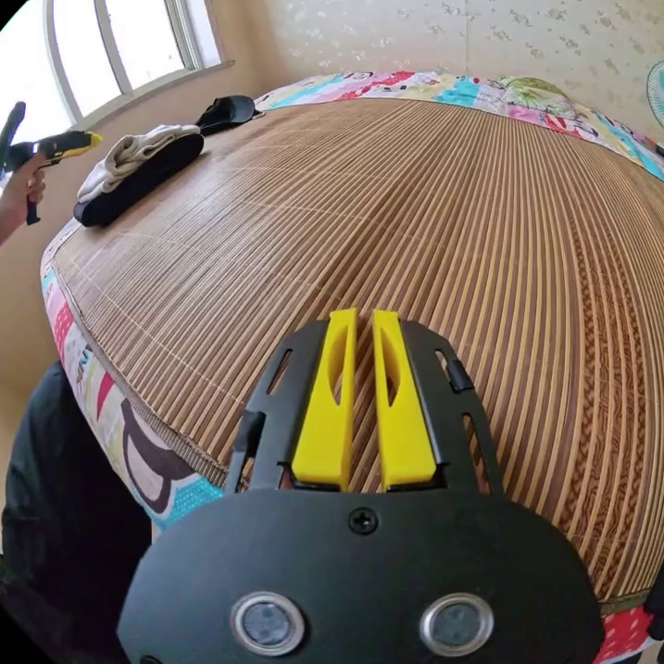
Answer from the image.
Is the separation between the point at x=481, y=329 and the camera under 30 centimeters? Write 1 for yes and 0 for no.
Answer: 1
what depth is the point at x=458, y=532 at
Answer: The camera is 4.0 centimeters from the point at x=458, y=532.
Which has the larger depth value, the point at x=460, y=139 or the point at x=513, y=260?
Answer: The farther one is the point at x=460, y=139.
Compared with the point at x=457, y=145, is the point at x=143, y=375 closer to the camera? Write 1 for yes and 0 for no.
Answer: 1
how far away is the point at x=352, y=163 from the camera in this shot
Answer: Roughly 33.1 centimeters from the viewpoint.
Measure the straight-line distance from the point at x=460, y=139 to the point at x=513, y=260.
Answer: My estimate is 34.3 centimeters.
